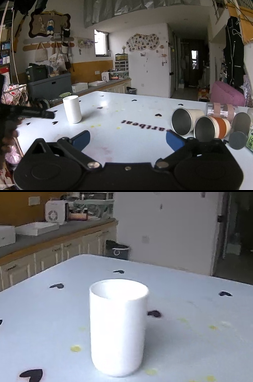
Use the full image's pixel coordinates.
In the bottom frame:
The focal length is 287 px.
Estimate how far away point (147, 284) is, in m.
0.599
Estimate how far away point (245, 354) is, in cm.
38.0
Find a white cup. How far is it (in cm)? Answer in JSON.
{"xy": [118, 327], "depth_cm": 29.1}
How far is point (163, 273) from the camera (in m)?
0.676
